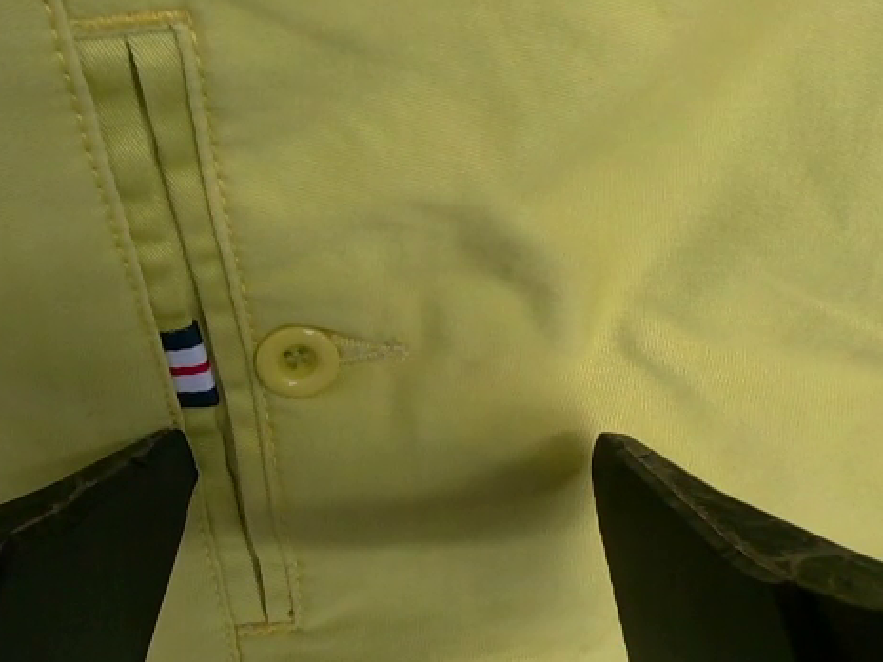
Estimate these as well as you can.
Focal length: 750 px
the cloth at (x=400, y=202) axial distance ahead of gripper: 0.9 inches.
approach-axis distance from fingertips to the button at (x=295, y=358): 0.5 inches.
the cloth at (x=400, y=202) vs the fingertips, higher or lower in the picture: Higher.
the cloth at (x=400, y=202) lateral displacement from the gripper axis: Right: 0.1 inches.
